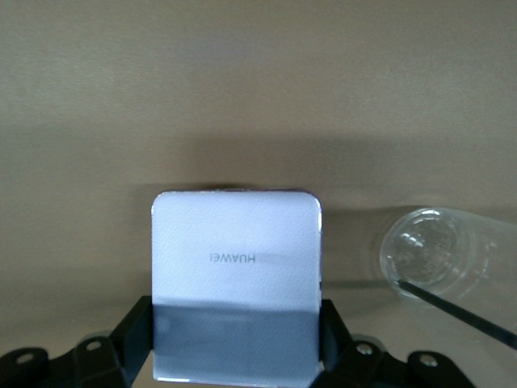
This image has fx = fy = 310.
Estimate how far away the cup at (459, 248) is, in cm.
21.7
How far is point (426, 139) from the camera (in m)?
0.19
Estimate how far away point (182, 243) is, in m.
0.14
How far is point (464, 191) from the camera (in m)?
0.20
